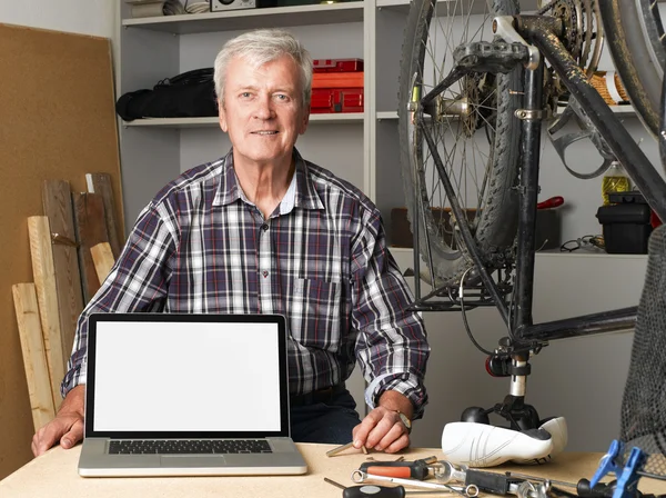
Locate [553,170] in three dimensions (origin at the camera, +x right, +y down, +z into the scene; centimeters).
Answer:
(75, -27, 314)

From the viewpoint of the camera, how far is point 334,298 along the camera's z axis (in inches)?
71.9

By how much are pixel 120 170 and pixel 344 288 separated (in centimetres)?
181

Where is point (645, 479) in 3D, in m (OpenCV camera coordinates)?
(0.39, 0.29, 1.16)

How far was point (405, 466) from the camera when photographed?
116 cm

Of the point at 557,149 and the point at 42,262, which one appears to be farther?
the point at 42,262

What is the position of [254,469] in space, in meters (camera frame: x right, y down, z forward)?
(-0.10, 0.28, 1.17)

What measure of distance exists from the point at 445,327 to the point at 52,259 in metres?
1.30

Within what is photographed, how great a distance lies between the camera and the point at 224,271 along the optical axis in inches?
71.6

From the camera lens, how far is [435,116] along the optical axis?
1.56 meters

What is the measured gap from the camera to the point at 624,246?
2.68 metres

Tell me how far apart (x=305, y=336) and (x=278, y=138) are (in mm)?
396

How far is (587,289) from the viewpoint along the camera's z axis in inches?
107

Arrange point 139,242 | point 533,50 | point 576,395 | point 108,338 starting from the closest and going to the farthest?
point 533,50
point 108,338
point 139,242
point 576,395

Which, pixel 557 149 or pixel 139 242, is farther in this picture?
pixel 139 242

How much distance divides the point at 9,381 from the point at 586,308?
1808 millimetres

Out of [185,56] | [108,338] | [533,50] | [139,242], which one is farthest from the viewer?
[185,56]

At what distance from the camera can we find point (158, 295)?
71.0 inches

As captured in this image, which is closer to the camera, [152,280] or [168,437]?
[168,437]

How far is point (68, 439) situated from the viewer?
51.1 inches

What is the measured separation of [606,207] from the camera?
8.82 feet

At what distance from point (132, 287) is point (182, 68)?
85.2 inches

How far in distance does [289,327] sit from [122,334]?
1.72 ft
